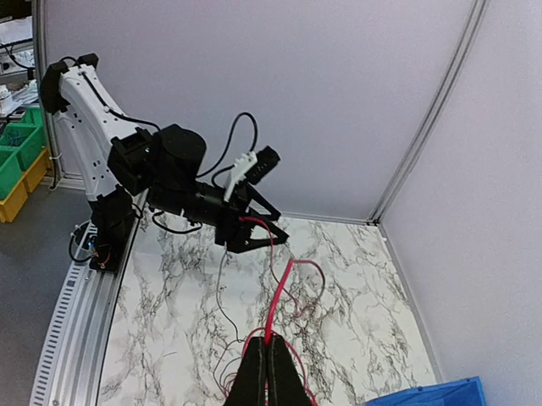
How much depth separates the surface at (210, 262) from the surface at (388, 152)? I need it in cm. Answer: 14.1 cm
Can you tell how far the surface at (343, 48) is from the camera? I need it in cm. Answer: 59.6 cm
is the surface at (91, 74) closer than 58 cm to the camera Answer: Yes
Guess how far the surface at (488, 218) is from the lens. I need it in cm. Answer: 50.1 cm
Work out how far the surface at (290, 348) is from the camera's viewpoint. I need it in cm. Answer: 53.3 cm
The surface at (210, 262) is how far from the surface at (91, 74)? I need it in cm. Answer: 46.6 cm
What's the distance from my viewpoint to the surface at (168, 326)? I need it in cm. Answer: 51.1 cm
